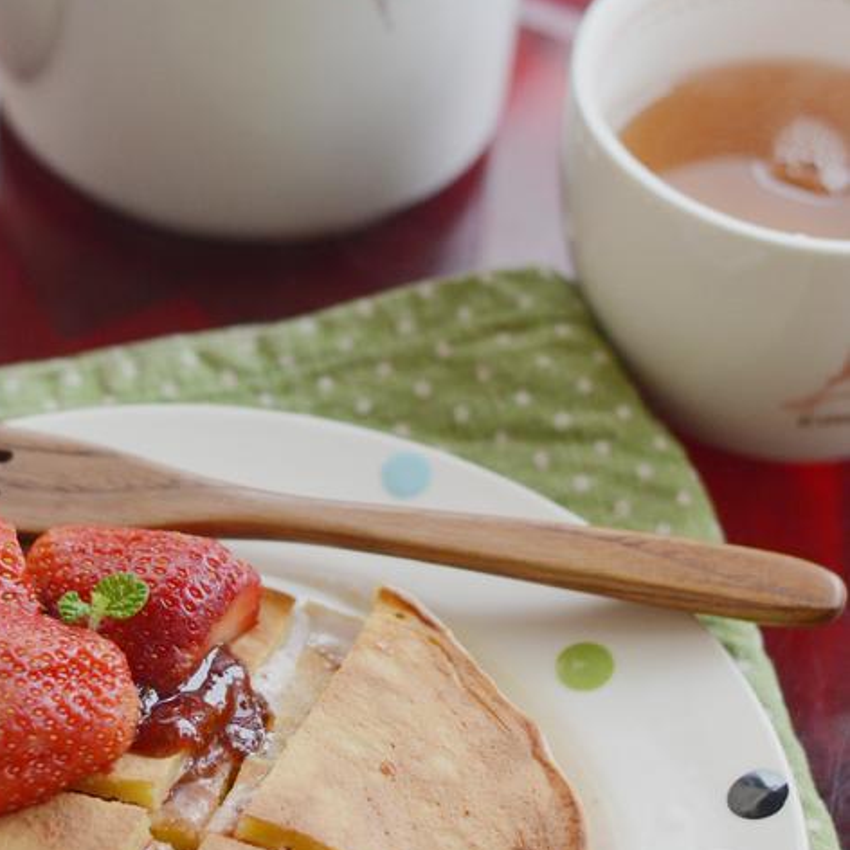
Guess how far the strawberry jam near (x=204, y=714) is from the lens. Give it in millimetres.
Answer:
526
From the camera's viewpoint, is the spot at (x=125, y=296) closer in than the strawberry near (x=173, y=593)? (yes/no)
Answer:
no
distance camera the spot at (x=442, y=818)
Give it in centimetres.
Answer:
51.2
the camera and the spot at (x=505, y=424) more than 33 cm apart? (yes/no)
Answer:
yes
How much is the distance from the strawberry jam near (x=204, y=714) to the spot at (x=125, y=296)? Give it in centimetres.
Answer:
13.2
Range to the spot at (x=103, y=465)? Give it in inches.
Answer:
22.2
